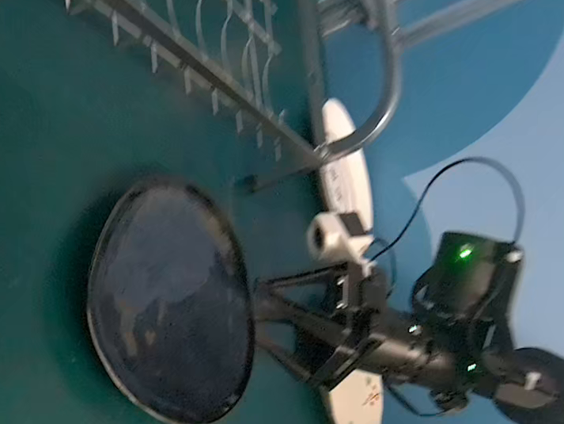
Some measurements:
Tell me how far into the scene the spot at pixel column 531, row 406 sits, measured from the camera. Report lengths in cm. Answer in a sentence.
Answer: In camera coordinates, the spot at pixel column 531, row 406 has a depth of 39.6 cm.
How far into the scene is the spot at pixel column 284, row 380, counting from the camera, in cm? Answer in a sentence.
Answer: From the viewpoint of this photo, the spot at pixel column 284, row 380 is 50.0 cm away.
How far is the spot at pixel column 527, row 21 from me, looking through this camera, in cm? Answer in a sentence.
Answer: In camera coordinates, the spot at pixel column 527, row 21 has a depth of 81.2 cm.
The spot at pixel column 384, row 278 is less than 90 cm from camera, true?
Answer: yes
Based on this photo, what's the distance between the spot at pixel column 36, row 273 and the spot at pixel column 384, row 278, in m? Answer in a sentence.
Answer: The real-world distance between the spot at pixel column 36, row 273 and the spot at pixel column 384, row 278 is approximately 0.263 m.
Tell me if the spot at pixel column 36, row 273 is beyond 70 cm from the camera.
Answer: no
